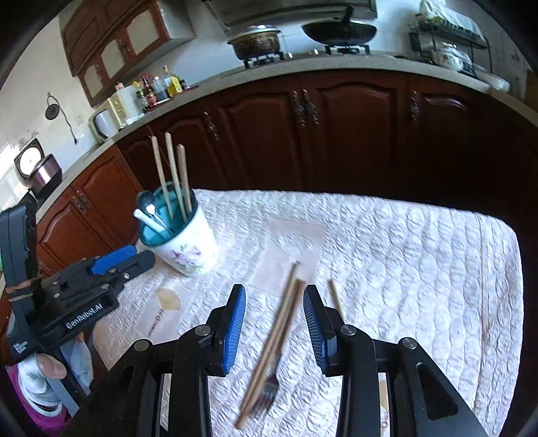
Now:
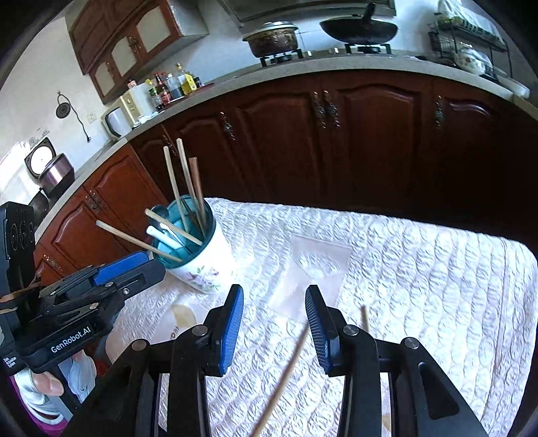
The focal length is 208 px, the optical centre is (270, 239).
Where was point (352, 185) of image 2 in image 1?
[332, 180]
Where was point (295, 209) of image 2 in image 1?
[272, 193]
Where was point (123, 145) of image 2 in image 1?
[110, 146]
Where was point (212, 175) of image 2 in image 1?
[195, 174]
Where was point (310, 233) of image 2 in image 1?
[286, 214]
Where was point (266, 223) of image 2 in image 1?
[245, 207]
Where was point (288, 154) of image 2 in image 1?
[269, 152]
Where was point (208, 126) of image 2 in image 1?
[193, 126]
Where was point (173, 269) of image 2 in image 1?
[157, 247]
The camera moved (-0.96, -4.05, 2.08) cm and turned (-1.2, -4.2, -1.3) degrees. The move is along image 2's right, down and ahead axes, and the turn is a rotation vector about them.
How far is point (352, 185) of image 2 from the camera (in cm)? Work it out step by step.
Match in image 1: (332, 180)
Lens distortion: too large to triangulate
Depth by eye ≈ 82.9 cm
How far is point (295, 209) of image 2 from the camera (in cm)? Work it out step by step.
Match in image 1: (272, 193)
Lens distortion: small
Corrected for the turn = (272, 193) rotated by (1.2, 4.2, 1.3) degrees = (288, 188)
Parallax in y = 188 - 209 = -21 px
Pixels from centre = 188 - 239 = -51 px
Depth = (focal length × move down - pixels from centre × move ahead) / parallax = (208 × (-4.05) - (-51) × 2.08) / (-21) = (-842.4 - (-106.08)) / (-21) = -736.32 / (-21) = 35.1 cm
